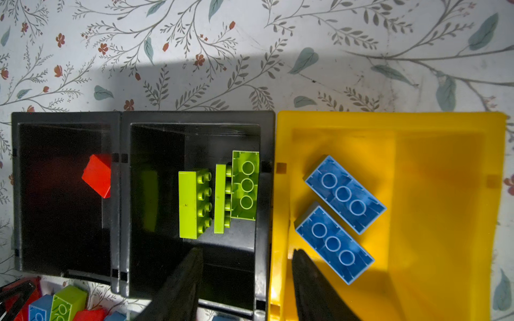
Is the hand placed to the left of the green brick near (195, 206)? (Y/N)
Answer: N
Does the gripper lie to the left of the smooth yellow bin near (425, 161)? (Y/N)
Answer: Y
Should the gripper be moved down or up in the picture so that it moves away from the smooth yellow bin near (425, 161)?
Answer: Down
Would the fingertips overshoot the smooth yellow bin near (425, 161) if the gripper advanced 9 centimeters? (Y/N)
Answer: Y
